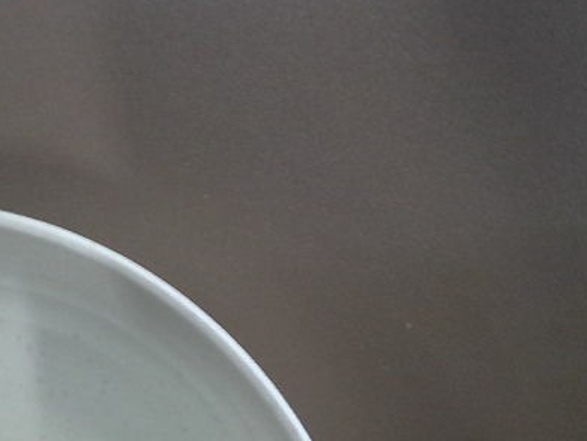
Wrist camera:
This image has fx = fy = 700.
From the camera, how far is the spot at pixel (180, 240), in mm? 172 mm
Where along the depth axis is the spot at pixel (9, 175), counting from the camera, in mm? 175 mm
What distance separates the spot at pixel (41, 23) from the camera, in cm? 17.3 cm
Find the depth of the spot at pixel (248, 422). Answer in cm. 16.3 cm
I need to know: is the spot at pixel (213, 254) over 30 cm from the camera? no
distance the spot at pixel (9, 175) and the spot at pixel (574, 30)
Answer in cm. 14.2 cm
